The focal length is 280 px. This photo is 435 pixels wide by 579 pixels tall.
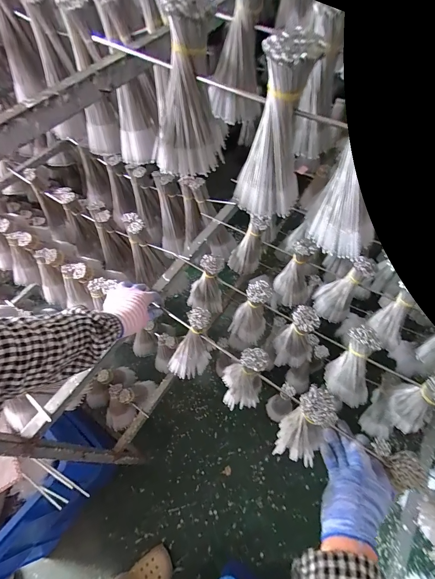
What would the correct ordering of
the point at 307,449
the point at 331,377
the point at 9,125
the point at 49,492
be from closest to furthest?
1. the point at 9,125
2. the point at 307,449
3. the point at 331,377
4. the point at 49,492

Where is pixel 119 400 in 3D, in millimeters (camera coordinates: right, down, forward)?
(-302, 343, 874)

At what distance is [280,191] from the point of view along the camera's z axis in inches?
12.99

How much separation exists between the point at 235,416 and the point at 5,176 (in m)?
1.16

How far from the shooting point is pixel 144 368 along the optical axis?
50.18 inches

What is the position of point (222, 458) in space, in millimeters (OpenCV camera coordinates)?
(18, 635, 1064)

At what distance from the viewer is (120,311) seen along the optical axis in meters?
0.50

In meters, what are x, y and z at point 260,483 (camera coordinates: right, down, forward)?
(0.153, 0.694, 1.010)

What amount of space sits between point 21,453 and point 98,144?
2.477ft

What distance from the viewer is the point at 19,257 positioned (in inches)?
30.39

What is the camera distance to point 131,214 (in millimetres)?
712

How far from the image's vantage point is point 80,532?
38.06 inches

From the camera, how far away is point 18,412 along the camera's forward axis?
563 millimetres

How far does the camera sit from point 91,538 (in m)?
0.96

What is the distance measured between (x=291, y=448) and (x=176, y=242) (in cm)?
73.4

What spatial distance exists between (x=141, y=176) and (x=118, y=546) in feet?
3.99

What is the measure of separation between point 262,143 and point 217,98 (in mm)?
183

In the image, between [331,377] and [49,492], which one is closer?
[331,377]

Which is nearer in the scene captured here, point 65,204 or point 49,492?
point 49,492

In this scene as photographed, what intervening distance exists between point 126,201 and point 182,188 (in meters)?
0.37

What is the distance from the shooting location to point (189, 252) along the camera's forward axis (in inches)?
26.73

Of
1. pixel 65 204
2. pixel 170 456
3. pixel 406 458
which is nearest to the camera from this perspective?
pixel 406 458

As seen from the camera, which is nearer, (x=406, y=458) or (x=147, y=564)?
(x=406, y=458)
